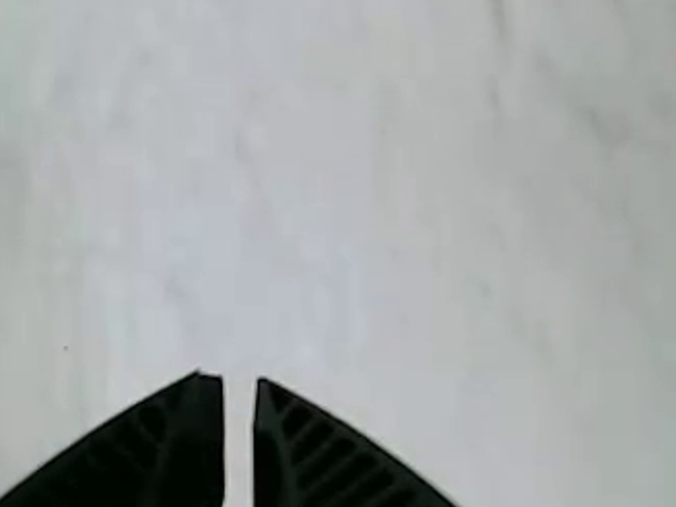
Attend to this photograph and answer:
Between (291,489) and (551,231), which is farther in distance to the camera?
(551,231)

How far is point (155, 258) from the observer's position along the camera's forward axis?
24.2cm

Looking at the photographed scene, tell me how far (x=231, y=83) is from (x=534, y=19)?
3.02 inches

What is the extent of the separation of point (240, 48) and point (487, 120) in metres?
0.065

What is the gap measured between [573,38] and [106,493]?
0.575 ft

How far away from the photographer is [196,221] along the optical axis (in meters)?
0.241

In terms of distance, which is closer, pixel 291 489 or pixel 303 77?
pixel 291 489

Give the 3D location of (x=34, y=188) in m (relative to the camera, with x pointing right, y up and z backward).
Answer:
(-0.081, 0.017, -0.242)

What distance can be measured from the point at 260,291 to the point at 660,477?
0.111m

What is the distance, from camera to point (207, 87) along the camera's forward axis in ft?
0.784

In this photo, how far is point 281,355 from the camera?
24.3cm

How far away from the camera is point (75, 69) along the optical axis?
0.240 metres

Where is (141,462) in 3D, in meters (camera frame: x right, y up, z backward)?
(-0.024, -0.025, -0.111)

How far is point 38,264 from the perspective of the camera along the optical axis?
0.798ft

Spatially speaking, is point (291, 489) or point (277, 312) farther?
point (277, 312)

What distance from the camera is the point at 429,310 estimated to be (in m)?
0.241

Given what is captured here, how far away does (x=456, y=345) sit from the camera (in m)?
0.241

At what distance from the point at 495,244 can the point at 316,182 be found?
1.89 inches

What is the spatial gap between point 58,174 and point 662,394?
165 millimetres

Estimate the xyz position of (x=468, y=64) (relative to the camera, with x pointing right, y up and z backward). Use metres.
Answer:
(0.032, 0.047, -0.237)

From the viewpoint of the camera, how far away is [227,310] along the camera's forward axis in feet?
0.795
